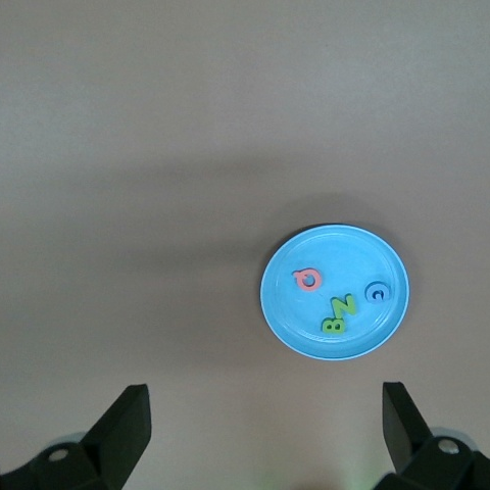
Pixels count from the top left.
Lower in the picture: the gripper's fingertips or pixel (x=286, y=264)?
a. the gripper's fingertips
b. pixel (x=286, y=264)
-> a. the gripper's fingertips
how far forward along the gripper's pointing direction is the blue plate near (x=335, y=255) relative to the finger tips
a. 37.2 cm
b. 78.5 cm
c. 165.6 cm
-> a. 37.2 cm
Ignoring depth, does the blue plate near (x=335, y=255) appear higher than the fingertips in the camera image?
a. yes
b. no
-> a. yes
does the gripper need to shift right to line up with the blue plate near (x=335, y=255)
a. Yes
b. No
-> a. Yes
